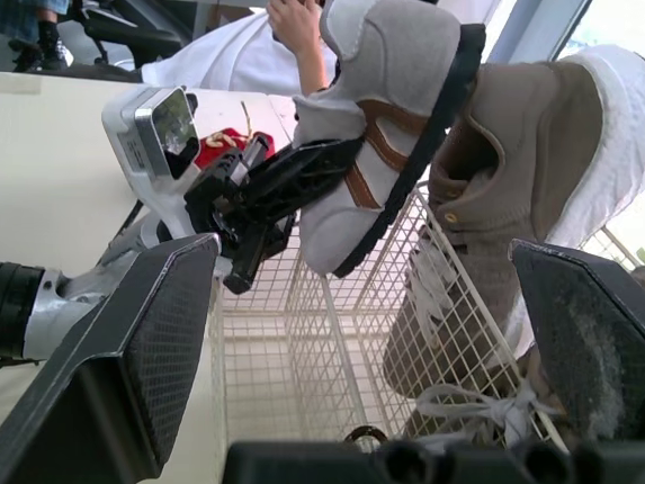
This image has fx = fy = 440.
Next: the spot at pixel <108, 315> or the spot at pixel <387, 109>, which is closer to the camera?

The spot at pixel <108, 315>.

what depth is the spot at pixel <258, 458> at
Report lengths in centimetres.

4.6 cm.

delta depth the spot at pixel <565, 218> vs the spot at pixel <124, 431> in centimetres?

16.4 cm.

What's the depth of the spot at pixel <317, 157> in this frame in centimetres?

23.2 cm.

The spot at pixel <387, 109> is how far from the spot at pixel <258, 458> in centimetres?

19.2 cm.

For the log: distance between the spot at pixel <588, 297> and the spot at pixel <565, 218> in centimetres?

17.9 cm.

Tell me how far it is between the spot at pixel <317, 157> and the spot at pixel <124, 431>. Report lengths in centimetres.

18.4 cm.

